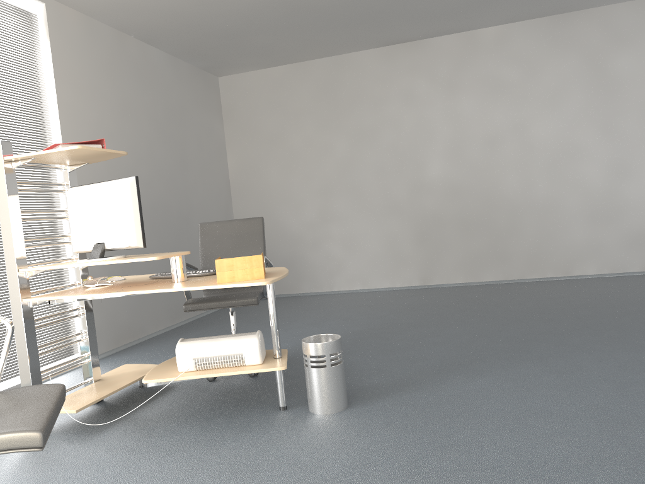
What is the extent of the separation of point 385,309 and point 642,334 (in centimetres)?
244

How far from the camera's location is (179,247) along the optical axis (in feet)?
20.1

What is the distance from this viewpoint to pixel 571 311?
4.67m

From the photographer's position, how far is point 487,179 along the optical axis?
6.62 meters

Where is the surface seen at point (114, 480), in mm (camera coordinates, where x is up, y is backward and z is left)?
(-989, -2317, 861)

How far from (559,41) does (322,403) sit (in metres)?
5.34

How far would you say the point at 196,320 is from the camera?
20.3 feet

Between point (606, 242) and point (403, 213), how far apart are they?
2.32 metres

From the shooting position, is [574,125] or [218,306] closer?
[218,306]

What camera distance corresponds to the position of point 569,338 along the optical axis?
3.83m

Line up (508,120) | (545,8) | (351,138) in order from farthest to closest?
1. (351,138)
2. (508,120)
3. (545,8)

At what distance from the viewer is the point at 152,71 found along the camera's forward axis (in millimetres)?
5908

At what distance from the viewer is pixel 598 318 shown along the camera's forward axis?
4.32m

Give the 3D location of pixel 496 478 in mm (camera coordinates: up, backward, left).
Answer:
(-850, -2013, -628)

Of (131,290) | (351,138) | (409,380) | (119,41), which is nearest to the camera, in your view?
(131,290)

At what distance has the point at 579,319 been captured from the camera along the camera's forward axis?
4.34 m

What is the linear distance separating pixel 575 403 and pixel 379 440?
0.98 m

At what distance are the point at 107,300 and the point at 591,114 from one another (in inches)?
215

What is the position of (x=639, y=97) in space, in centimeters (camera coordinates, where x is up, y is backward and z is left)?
(158, -612, -348)

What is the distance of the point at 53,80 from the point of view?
178 inches

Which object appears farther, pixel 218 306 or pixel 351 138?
pixel 351 138

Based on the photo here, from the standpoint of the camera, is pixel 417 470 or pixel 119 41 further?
pixel 119 41

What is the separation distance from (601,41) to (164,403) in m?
5.88
